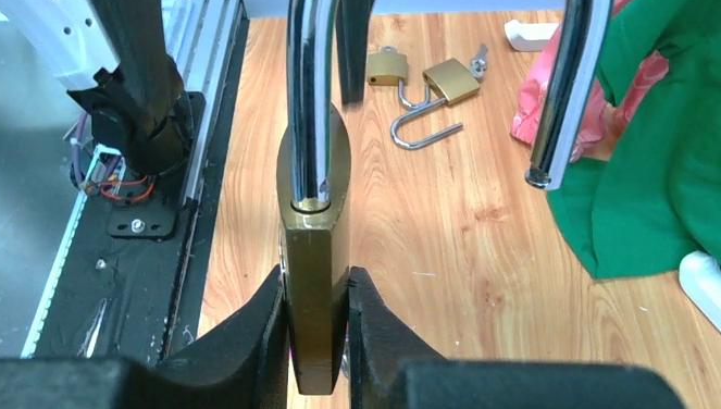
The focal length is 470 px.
What's the camera depth reading for the point at column 614, row 352 (cm)? Answer in a sentence.

It's about 41.9 centimeters away.

Distance between the point at column 169, row 193 and the point at column 368, row 202 please
(in cm) Tell me briefly.

About 21.2 centimeters apart.

Give me the range from the camera to the point at column 144, row 246. (in cm) Tell me briefly.

Roughly 46.5 centimeters.

Which has the lower depth value, the point at column 368, row 202 or the point at column 3, row 107? Answer in a sentence.

Pretty sure it's the point at column 368, row 202.

Check: the point at column 633, row 91 nearer than 30 centimeters to camera?

no

